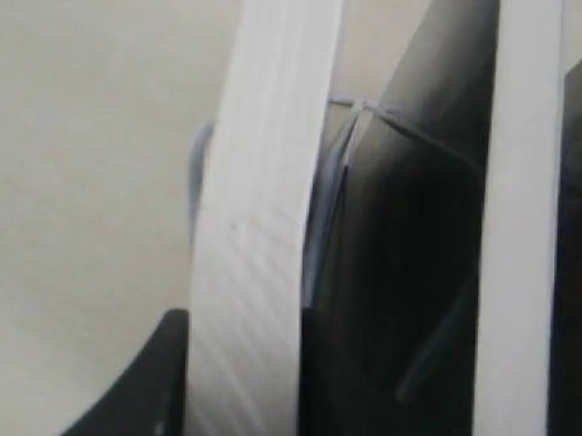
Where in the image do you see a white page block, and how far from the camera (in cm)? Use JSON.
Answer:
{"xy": [254, 228], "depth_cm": 9.2}

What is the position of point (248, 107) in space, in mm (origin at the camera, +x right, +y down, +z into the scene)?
(-7, -17, 95)

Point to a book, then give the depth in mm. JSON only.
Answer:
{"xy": [273, 101], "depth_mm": 96}

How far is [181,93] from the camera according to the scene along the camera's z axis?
1.096ft

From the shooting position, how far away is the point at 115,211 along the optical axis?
1.045ft

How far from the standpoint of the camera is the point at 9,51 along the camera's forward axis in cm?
34.2

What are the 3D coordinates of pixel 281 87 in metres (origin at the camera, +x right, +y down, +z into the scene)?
(-0.001, -0.020, 0.096)

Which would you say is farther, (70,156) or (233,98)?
(70,156)

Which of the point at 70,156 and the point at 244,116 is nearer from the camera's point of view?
the point at 244,116

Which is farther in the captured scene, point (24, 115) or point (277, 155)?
point (24, 115)

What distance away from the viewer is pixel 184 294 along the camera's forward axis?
308 millimetres

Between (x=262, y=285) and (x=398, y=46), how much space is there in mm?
274

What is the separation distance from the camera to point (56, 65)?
34.0 centimetres

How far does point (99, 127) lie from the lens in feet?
1.083

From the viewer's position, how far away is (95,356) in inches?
11.86

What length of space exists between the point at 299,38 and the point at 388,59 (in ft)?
0.822

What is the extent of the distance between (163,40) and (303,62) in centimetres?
26.6

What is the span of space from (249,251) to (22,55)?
305mm

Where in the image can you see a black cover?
(413, 228)

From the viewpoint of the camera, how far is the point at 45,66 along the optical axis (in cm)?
34.0
